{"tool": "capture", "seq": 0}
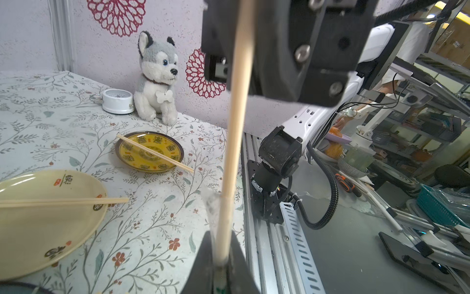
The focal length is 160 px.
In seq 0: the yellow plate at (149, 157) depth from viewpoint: 399 mm
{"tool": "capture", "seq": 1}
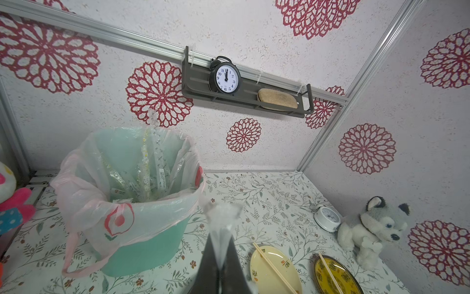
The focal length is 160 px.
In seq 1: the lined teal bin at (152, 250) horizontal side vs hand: Left
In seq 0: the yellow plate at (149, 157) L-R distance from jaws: 179 mm left
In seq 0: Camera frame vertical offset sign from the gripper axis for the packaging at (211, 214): Up
